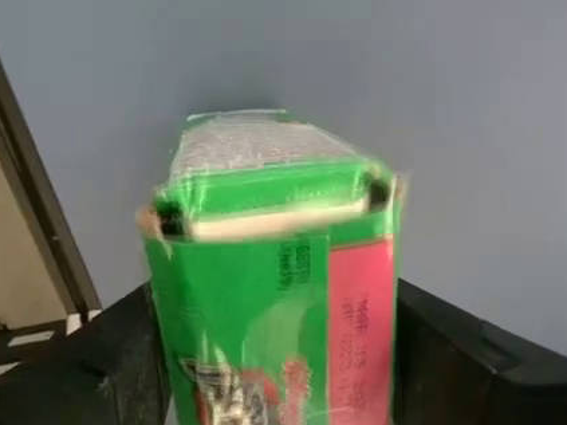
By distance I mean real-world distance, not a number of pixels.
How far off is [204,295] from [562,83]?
0.176 metres

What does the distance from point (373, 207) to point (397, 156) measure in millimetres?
124

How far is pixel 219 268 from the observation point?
64 mm

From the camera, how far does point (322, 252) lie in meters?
0.067

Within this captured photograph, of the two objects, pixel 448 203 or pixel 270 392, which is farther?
pixel 448 203

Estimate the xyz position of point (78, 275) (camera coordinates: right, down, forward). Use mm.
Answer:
(-99, 31, 201)

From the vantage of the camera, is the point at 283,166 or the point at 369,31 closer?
the point at 283,166

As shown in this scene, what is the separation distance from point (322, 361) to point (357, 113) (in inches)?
5.01

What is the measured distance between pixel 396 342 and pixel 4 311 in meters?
1.314

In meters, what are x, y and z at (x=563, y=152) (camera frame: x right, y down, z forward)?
(0.112, -0.024, 0.187)

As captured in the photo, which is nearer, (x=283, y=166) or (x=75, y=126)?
(x=283, y=166)

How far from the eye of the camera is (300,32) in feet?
0.557

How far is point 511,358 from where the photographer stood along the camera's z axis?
66 mm

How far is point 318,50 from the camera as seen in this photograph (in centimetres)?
17.2

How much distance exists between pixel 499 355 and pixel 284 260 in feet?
0.113

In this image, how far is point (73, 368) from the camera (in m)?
0.056

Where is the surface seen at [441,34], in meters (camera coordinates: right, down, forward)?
(0.059, -0.068, 0.172)

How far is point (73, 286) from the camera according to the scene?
7.98 inches

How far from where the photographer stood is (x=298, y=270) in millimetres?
67

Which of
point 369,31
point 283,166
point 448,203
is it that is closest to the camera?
point 283,166

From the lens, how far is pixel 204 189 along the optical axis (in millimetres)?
61

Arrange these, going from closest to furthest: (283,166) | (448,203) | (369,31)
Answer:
1. (283,166)
2. (369,31)
3. (448,203)

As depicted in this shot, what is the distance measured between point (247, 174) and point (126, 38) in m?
0.136
